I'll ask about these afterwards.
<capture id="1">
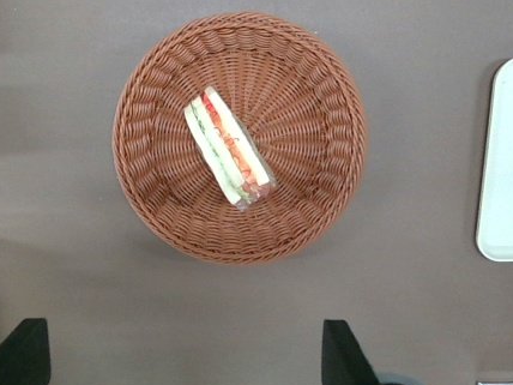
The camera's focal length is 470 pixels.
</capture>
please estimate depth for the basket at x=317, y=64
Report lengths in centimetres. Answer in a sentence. The estimated depth of the basket at x=317, y=64 from the camera is 53.2 cm.
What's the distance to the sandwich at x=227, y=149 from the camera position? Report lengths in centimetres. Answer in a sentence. The camera sees the sandwich at x=227, y=149 at a depth of 49.3 cm.
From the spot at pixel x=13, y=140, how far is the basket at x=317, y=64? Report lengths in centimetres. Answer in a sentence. The basket at x=317, y=64 lies at a distance from the spot at pixel x=13, y=140 of about 39.1 cm.
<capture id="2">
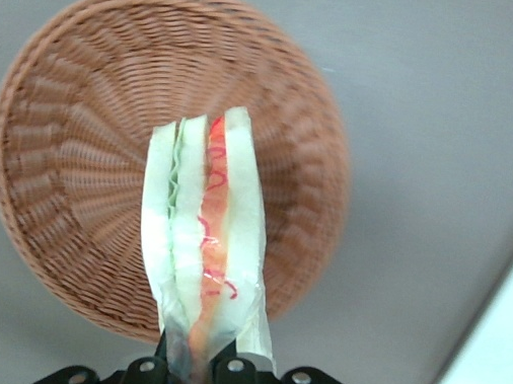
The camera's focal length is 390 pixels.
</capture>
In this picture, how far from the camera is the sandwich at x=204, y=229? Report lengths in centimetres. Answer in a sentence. The distance between the lens and the sandwich at x=204, y=229 is 14.4 cm.
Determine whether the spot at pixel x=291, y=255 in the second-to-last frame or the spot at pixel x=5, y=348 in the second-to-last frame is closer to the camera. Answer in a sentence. In the depth comparison of the spot at pixel x=291, y=255 in the second-to-last frame and the spot at pixel x=5, y=348 in the second-to-last frame, the closer one is the spot at pixel x=5, y=348 in the second-to-last frame.
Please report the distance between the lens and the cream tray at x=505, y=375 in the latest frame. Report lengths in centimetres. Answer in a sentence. The scene depth at the cream tray at x=505, y=375 in the latest frame is 39.1 cm.
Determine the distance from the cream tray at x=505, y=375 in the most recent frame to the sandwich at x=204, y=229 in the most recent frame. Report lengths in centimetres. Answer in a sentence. The direct distance between the cream tray at x=505, y=375 in the most recent frame and the sandwich at x=204, y=229 in the most recent frame works out to 39.6 cm.
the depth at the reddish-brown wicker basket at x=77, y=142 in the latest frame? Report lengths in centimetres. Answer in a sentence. By my estimate, the reddish-brown wicker basket at x=77, y=142 in the latest frame is 34.9 cm from the camera.
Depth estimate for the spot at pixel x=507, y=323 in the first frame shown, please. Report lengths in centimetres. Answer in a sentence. The distance from the camera to the spot at pixel x=507, y=323 in the first frame shown is 67.4 cm.
